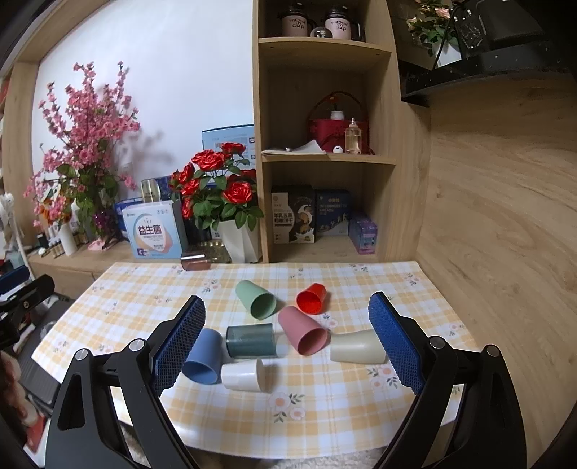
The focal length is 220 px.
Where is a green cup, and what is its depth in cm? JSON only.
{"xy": [249, 298], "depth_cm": 49.9}
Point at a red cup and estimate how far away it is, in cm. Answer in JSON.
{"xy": [303, 331], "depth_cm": 39.0}
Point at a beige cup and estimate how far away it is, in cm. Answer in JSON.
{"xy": [361, 347], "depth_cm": 35.4}
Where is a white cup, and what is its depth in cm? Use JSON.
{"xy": [245, 375], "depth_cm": 31.3}
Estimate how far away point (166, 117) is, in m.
0.88
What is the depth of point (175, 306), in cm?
54.6
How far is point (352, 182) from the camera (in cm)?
97.6
